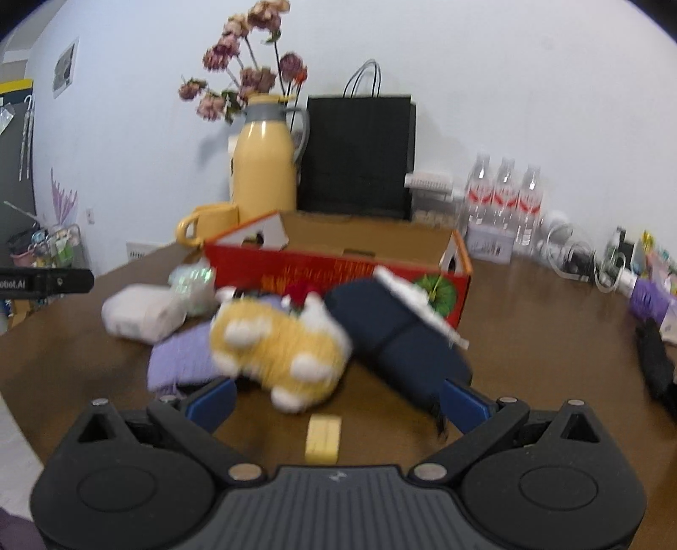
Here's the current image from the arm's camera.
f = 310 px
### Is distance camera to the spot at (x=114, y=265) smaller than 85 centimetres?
No.

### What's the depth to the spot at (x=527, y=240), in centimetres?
64.4 centimetres.

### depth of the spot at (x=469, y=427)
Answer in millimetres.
102 millimetres.

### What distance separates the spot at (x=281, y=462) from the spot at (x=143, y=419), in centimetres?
13.2 centimetres.

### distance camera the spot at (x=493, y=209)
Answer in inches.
24.9 inches.

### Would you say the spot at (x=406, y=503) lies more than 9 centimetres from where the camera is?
No.

